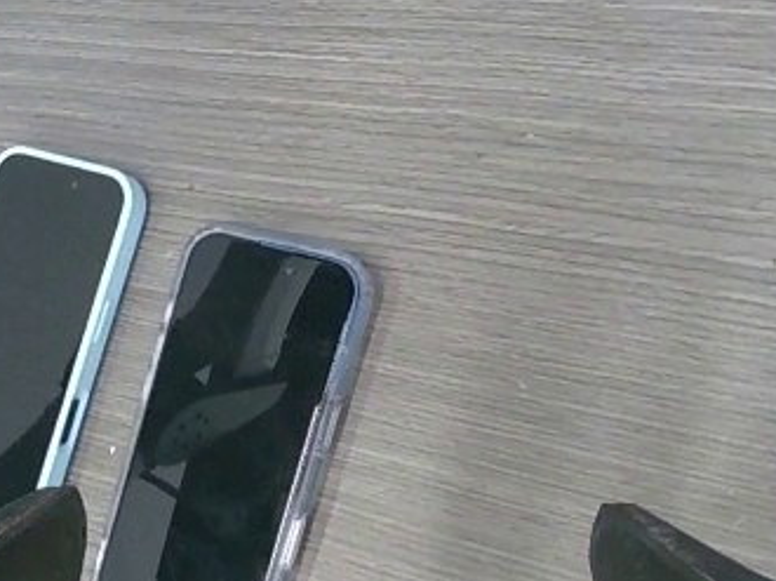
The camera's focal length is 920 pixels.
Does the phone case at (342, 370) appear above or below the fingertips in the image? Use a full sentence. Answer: The phone case at (342, 370) appears above the fingertips in the image.
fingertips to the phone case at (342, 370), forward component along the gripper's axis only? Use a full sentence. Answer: The axial distance from the jaws to the phone case is 12.7cm.
